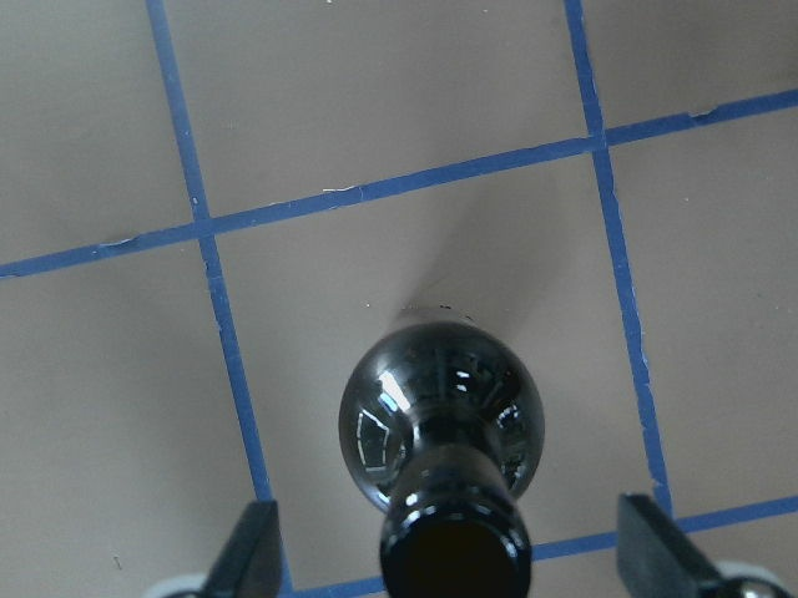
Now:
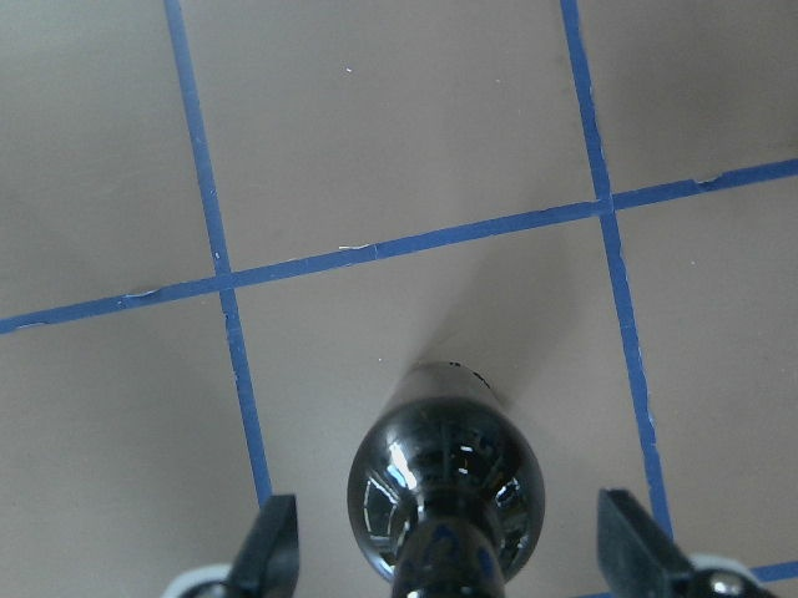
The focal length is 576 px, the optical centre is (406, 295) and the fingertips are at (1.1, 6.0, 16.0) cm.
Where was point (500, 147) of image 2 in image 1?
[489, 82]
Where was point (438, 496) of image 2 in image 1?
[434, 415]
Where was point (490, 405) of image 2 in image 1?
[487, 332]
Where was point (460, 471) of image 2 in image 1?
[458, 388]
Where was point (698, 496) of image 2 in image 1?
[692, 436]
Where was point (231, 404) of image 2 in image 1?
[215, 355]
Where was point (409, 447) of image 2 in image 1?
[401, 373]
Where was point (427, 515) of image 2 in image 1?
[423, 440]
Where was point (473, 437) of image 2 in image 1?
[469, 362]
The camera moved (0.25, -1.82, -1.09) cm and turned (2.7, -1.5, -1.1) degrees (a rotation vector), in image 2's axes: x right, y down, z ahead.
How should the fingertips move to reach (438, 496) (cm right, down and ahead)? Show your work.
In image 1: (434, 415)
Lens distortion: small
With the camera's turn undone = (434, 415) rotated by (-2.7, 1.5, 1.1) degrees = (447, 445)
Parallax in y = 445 - 496 = -51 px
Pixels from centre = 445 - 295 = 150 px
Depth = (focal length * move down - pixels from centre * move ahead) / parallax = (576 * (-1.82) - 150 * (-1.09)) / (-51) = (-1048.32 - (-163.5)) / (-51) = -884.82 / (-51) = 17.3 cm
Right of the camera = (x - centre x) * depth / focal length = (438 - 406) * 17.3 / 576 = 1.0 cm
Down from the camera = (y - centre y) * depth / focal length = (496 - 295) * 17.3 / 576 = 6.0 cm
Offset = (right, down, depth) - fingertips = (1.0, 6.0, 17.3) - (1.1, 6.0, 16.0) = (-0.1, 0.0, 1.3) cm
If I closed now, would that point be between the fingertips? maybe
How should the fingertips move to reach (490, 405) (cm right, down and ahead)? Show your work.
In image 1: (487, 332)
Lens distortion: small
With the camera's turn undone = (487, 332) rotated by (-2.7, 1.5, 1.1) degrees = (502, 361)
Parallax in y = 361 - 405 = -44 px
Pixels from centre = 361 - 295 = 66 px
Depth = (focal length * move down - pixels from centre * move ahead) / parallax = (576 * (-1.82) - 66 * (-1.09)) / (-44) = (-1048.32 - (-71.94)) / (-44) = -976.38 / (-44) = 22.2 cm
Right of the camera = (x - centre x) * depth / focal length = (490 - 406) * 22.2 / 576 = 3.2 cm
Down from the camera = (y - centre y) * depth / focal length = (405 - 295) * 22.2 / 576 = 4.2 cm
Offset = (right, down, depth) - fingertips = (3.2, 4.2, 22.2) - (1.1, 6.0, 16.0) = (2.1, -1.8, 6.2) cm
If I closed now, would that point be between the fingertips? no
